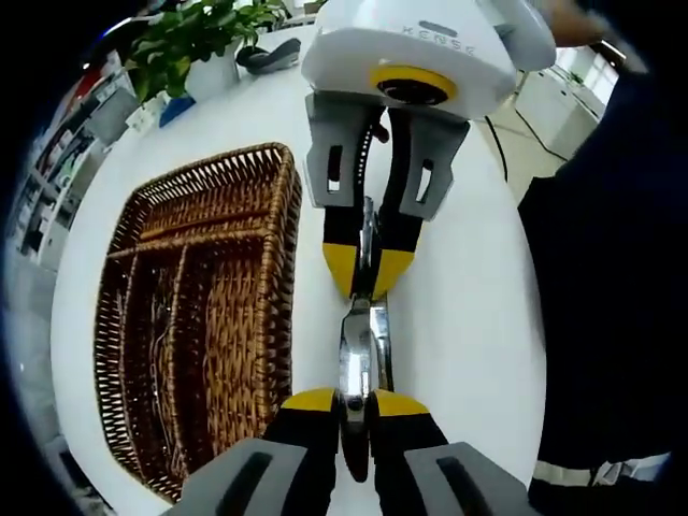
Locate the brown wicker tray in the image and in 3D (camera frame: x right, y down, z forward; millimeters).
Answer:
(269, 323), at (-54, 27, 130)

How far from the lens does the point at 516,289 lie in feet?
0.594

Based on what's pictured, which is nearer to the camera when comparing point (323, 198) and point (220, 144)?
point (323, 198)

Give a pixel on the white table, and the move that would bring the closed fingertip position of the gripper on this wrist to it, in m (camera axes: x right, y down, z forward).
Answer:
(473, 323), offset (0.101, -0.013, 0.047)

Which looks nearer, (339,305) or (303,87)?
(339,305)

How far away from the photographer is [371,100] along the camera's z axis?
8.2 cm

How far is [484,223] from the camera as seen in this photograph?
7.99 inches

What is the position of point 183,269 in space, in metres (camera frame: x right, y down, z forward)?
(-0.137, -0.007, 0.141)

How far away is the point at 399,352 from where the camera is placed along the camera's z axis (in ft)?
0.540

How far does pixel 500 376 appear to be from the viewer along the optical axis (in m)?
0.156

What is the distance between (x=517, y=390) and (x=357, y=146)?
0.230 m

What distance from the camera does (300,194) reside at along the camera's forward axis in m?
0.203

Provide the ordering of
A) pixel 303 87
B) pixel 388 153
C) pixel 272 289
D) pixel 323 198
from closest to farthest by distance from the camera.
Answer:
pixel 323 198
pixel 272 289
pixel 388 153
pixel 303 87

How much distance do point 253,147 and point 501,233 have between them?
26.1 cm

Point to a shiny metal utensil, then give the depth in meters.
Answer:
[355,350], 0.114 meters

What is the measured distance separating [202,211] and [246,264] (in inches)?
4.05

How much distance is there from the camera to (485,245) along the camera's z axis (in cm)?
19.5

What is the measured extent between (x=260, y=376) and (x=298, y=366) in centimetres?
5.0

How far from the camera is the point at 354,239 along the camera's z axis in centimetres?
13.0

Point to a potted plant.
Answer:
[194,32]

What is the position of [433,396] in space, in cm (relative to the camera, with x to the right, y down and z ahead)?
(6.0, 9.1, 15.2)
